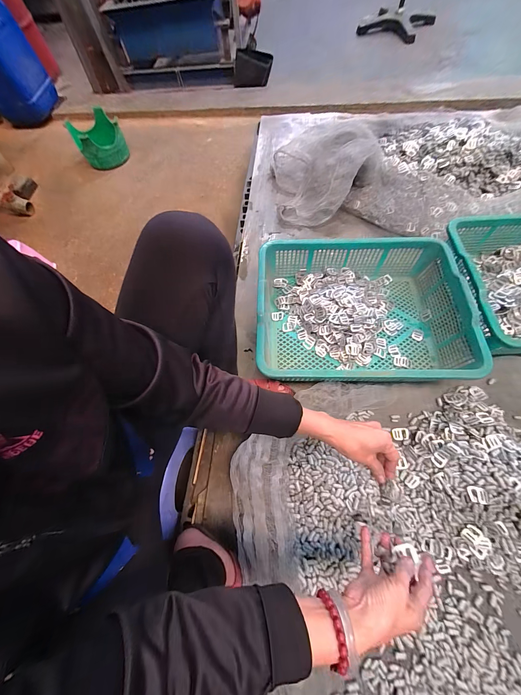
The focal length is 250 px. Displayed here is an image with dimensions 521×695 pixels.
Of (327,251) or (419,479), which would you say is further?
(327,251)

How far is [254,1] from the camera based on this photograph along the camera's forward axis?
5.215 ft

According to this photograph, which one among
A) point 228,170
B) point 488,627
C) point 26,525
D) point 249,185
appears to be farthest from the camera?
point 228,170

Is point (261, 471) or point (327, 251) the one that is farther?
point (327, 251)

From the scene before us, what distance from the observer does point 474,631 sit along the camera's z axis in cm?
43.6

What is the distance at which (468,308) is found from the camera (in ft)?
1.900

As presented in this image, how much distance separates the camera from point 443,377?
503mm

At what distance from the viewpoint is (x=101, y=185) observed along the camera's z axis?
49.74 inches

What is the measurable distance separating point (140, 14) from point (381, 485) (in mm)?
2345

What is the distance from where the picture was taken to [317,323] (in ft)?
2.135

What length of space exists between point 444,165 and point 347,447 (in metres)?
0.975

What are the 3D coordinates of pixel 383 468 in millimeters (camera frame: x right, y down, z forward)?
(186, 182, 383)

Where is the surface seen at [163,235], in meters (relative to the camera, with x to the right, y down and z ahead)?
(-0.110, -0.126, 0.285)

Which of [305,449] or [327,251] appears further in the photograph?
[327,251]

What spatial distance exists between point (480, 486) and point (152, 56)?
2.514 m

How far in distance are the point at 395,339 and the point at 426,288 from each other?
17.9 cm

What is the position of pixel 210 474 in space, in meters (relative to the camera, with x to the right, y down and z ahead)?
(-0.110, 0.280, 0.558)

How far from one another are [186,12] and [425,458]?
2.333 m

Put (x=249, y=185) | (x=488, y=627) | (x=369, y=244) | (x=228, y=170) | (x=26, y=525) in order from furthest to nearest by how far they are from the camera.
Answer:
(x=228, y=170), (x=249, y=185), (x=369, y=244), (x=488, y=627), (x=26, y=525)

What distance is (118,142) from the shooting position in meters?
1.228

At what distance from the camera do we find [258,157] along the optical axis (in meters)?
1.024

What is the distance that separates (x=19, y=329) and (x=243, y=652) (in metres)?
0.339

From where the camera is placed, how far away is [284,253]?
688mm
